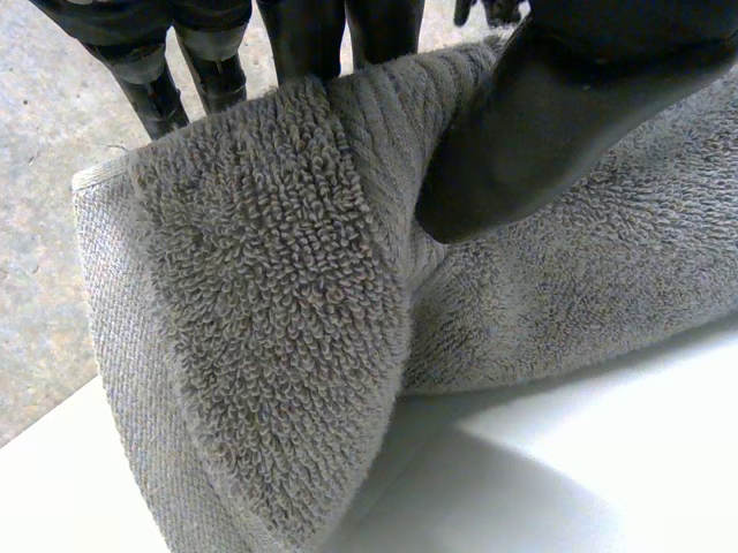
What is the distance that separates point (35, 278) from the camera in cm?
55.1

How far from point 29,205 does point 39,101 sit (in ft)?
0.416

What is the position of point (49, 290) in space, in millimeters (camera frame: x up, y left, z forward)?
(-13, 400, 559)

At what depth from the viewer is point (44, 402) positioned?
1.844 ft

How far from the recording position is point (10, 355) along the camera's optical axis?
541 mm

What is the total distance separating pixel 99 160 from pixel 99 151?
1.2cm

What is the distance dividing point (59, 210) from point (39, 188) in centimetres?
3.2

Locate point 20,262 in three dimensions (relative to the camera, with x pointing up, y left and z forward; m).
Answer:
(0.022, 0.423, 0.542)

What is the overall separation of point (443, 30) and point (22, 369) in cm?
90.3

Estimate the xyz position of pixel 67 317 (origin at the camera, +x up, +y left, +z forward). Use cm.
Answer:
(-4.7, 38.5, 57.1)

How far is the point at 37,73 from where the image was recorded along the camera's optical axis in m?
0.543

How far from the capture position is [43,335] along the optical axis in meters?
0.558

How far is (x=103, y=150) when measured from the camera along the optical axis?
1.914 ft

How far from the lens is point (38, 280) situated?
21.76 inches

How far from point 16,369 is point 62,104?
332 millimetres

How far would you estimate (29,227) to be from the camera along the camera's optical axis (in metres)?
0.545

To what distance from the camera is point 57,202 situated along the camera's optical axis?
559 mm
